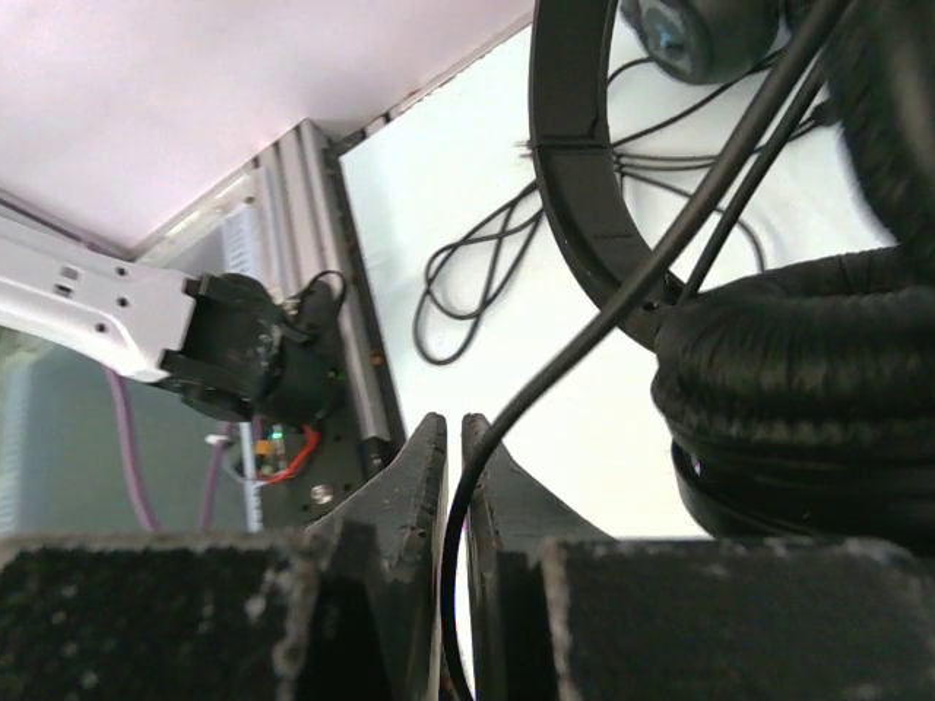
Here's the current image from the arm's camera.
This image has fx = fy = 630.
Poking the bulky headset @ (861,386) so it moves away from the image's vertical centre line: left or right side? left
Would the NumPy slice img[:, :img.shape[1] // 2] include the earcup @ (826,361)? no
